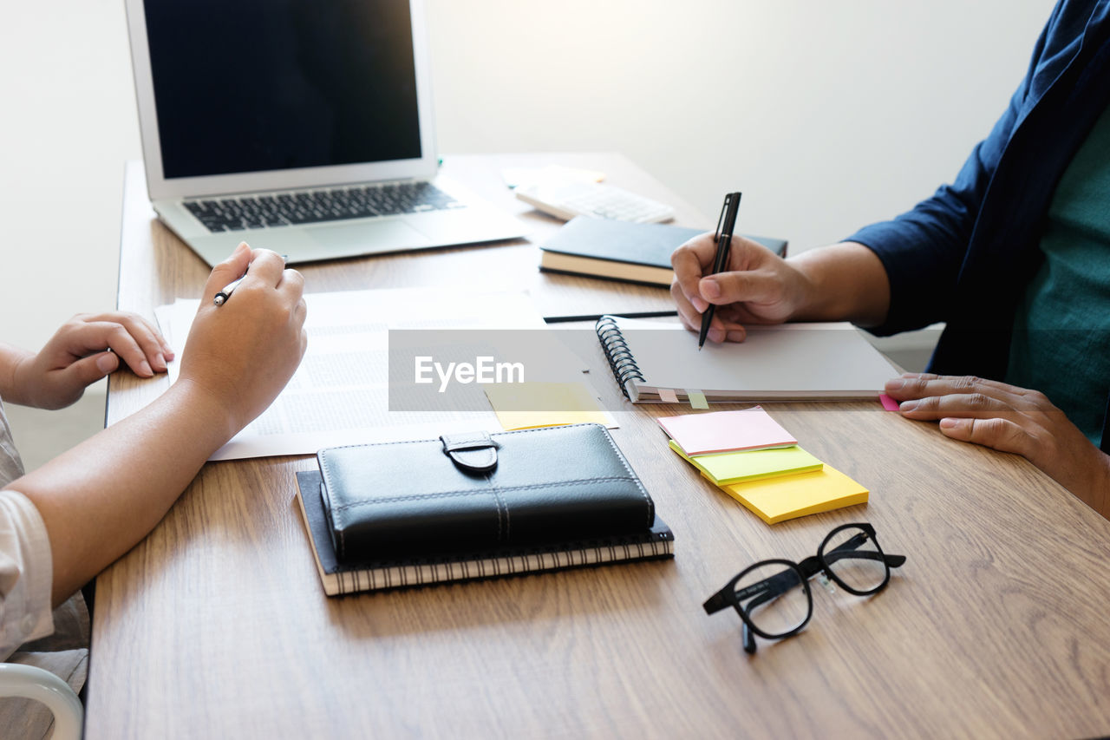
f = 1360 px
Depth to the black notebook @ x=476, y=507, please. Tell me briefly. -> Maybe 783 millimeters.
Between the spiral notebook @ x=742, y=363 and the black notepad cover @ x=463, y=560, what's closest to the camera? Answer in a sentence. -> Pretty sure it's the black notepad cover.
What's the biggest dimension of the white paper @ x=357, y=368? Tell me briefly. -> 277 millimeters.
